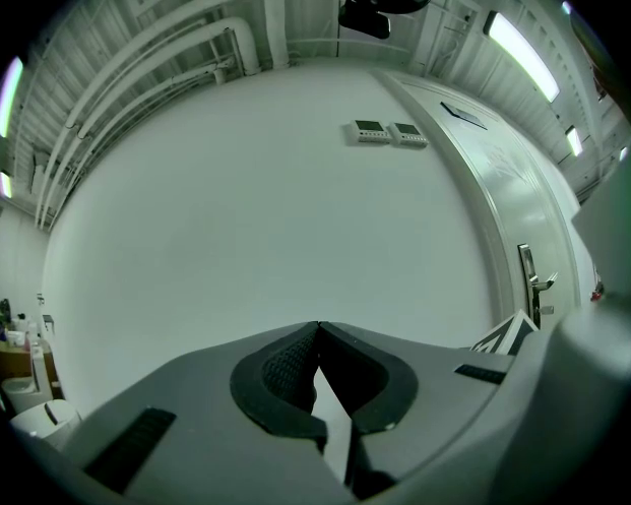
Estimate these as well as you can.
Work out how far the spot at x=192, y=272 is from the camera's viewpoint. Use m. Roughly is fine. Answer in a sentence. Seen from the camera, the spot at x=192, y=272 lies at a depth of 0.23 m.
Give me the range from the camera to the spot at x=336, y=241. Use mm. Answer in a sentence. The distance from the camera to the spot at x=336, y=241 is 244 mm.
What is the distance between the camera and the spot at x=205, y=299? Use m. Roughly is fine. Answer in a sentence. Seen from the camera, the spot at x=205, y=299 lies at a depth of 0.22 m.
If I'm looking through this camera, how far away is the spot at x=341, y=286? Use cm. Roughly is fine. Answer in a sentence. The depth of the spot at x=341, y=286 is 23 cm.
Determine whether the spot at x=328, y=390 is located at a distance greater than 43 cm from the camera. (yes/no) no
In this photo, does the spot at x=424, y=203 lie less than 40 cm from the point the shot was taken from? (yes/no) yes
